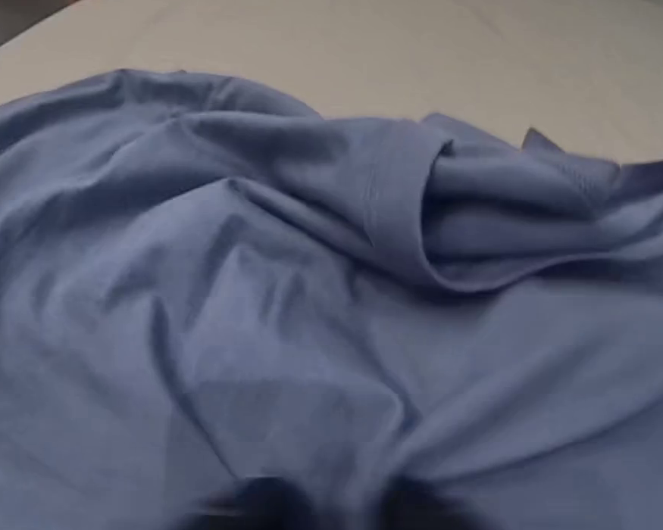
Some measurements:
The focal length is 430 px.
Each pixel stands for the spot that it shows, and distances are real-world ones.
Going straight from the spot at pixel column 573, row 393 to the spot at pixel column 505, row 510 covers 39 mm.
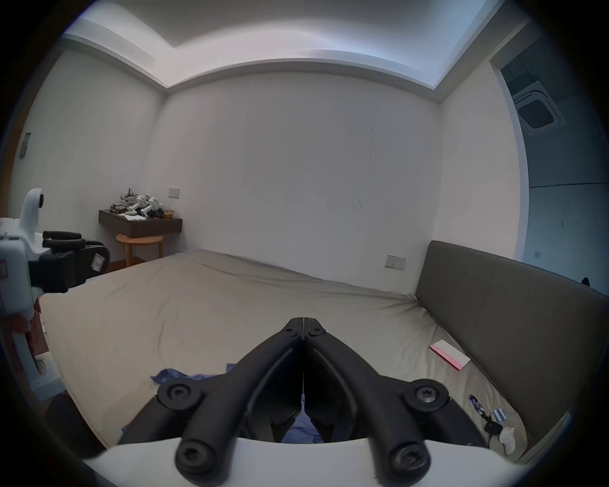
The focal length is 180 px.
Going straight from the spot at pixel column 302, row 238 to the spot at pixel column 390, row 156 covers 983 mm.
